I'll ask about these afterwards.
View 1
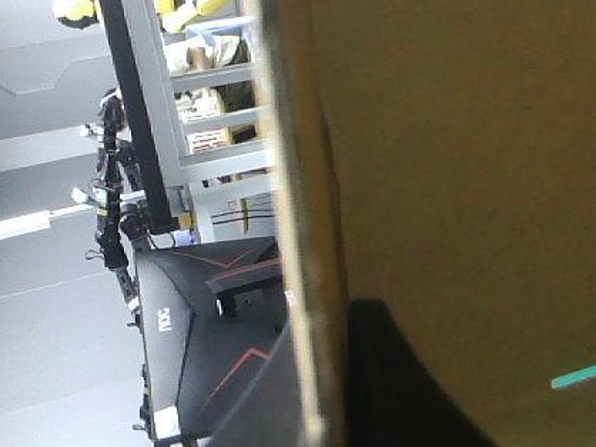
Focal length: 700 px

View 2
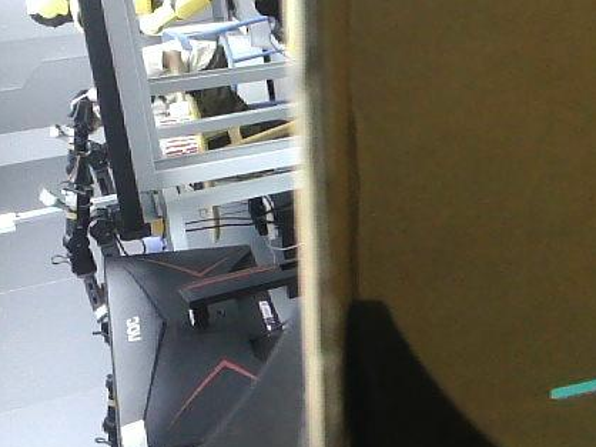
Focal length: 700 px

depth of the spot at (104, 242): 6.5 ft
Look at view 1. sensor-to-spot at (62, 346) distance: 11.7 ft
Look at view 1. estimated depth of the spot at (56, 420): 10.5 ft
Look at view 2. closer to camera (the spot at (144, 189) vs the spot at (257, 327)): the spot at (257, 327)
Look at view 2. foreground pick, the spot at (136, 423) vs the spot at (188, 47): the spot at (136, 423)
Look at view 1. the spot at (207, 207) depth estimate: 6.8 ft
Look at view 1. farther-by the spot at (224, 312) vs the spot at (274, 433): 5.1 ft
